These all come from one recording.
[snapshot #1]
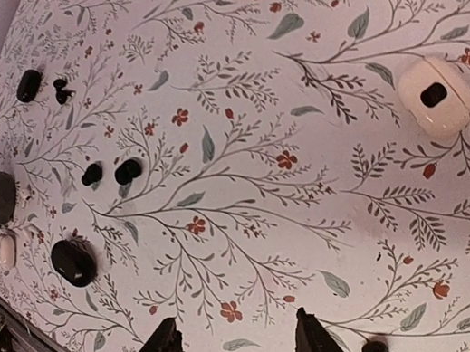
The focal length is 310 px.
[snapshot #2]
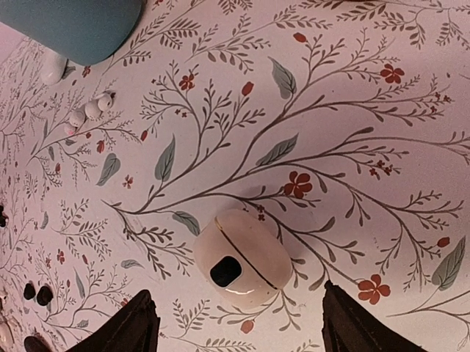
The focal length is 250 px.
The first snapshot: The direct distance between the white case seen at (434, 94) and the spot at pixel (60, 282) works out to 40.9 centimetres.
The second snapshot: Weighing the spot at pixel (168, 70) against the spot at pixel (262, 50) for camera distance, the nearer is the spot at pixel (262, 50).
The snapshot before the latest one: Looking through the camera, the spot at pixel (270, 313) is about 21.0 centimetres away.
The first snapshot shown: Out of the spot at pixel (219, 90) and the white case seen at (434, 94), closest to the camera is the white case seen at (434, 94).
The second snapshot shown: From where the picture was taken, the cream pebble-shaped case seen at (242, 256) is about 12.0 centimetres away.
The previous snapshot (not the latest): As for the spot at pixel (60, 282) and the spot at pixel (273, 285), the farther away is the spot at pixel (60, 282).
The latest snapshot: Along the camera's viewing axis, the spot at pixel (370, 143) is 12.5 centimetres out.
